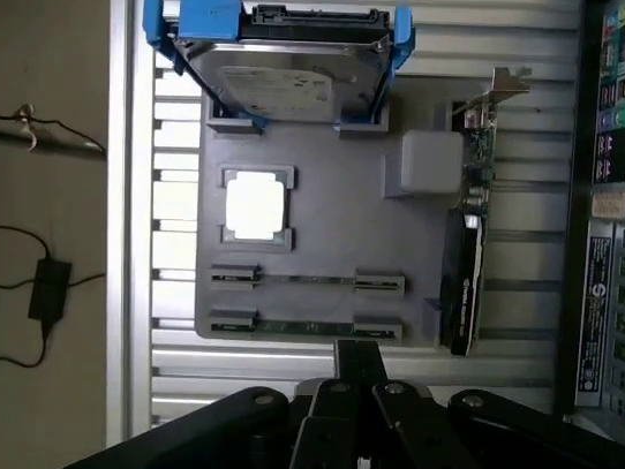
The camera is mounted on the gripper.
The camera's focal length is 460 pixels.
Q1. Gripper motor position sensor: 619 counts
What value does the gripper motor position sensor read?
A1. 619 counts

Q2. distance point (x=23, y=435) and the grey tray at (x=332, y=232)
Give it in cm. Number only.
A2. 142.3

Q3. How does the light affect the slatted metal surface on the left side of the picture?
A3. It reflects strongly there, making the slats look bright white and overexposed.

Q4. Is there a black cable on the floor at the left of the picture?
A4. Yes, a black cable lies on the floor at the left.

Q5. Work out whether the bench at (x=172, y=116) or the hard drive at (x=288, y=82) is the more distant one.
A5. bench

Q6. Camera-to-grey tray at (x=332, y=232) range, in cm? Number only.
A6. 34.9

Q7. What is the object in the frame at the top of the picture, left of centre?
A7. It is a hard drive.

